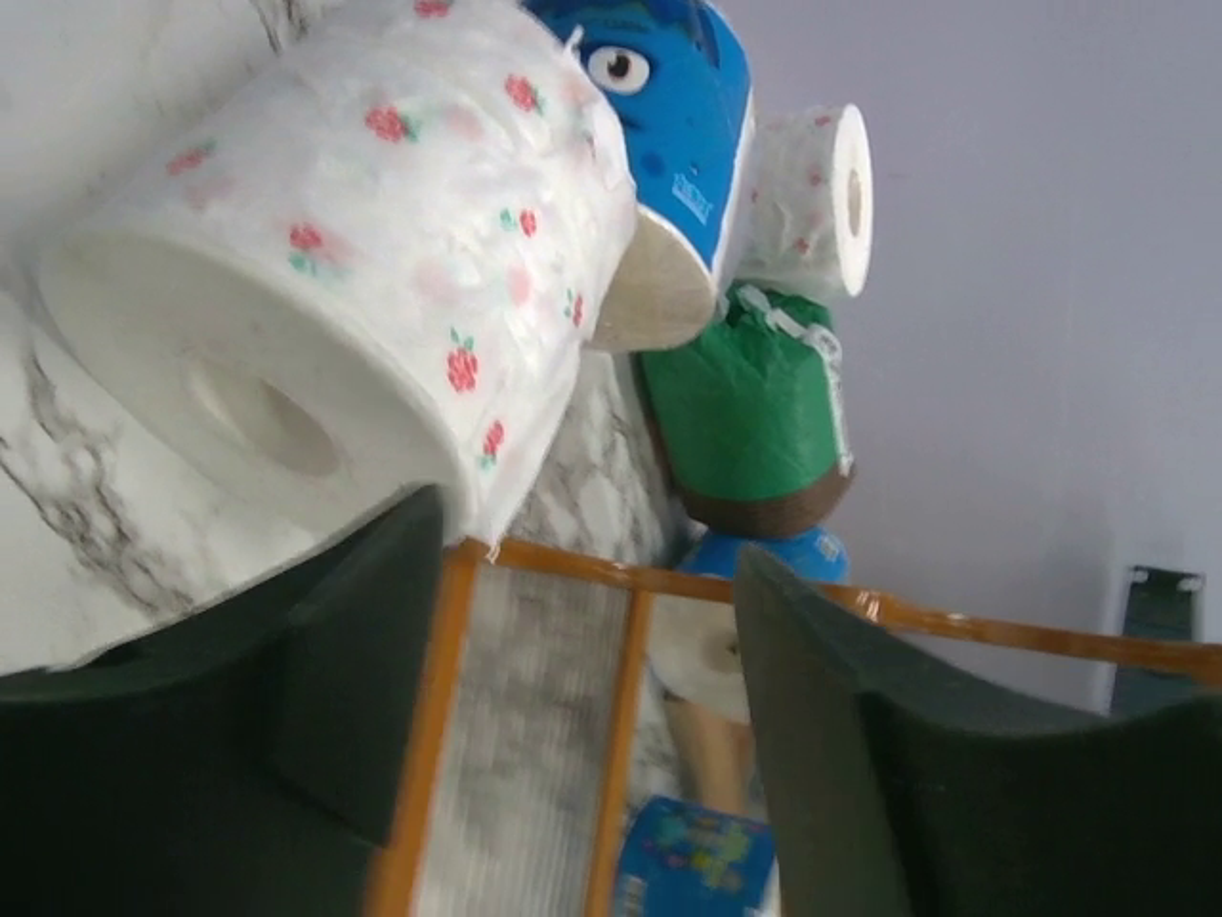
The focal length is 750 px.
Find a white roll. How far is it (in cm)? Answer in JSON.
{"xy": [340, 297], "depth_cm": 14.4}
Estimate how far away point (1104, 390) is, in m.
0.52
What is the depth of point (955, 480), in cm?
61.1
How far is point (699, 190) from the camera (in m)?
0.26
